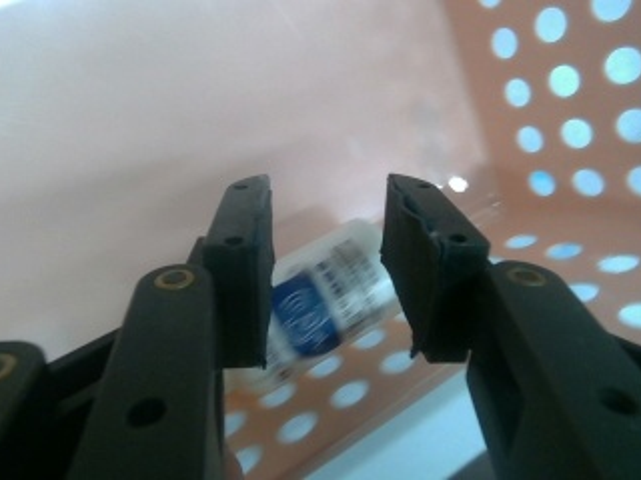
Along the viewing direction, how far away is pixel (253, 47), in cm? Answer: 12.4 cm
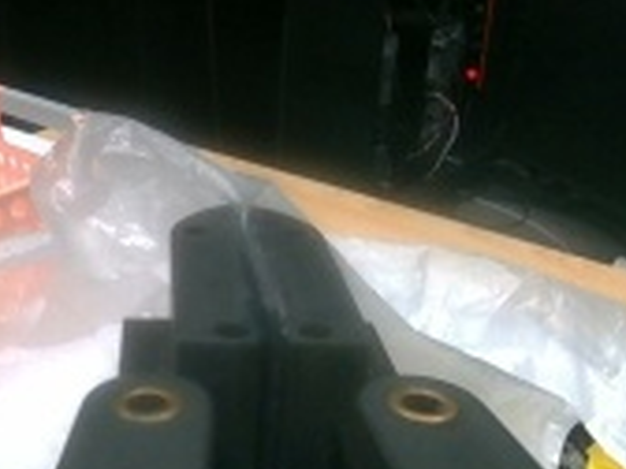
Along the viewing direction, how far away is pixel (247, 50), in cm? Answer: 172.2 cm
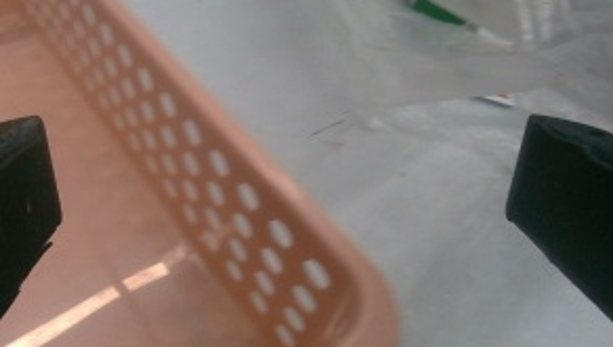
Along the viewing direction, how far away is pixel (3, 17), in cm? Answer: 25.1 cm
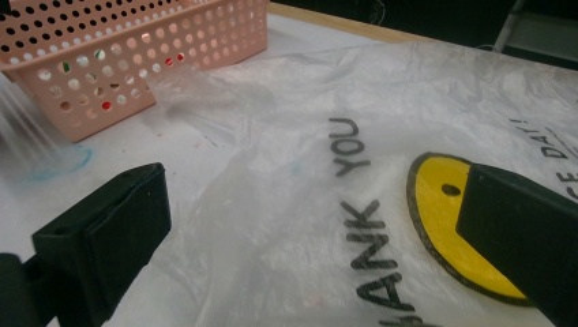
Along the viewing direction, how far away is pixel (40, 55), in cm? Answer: 37.7 cm
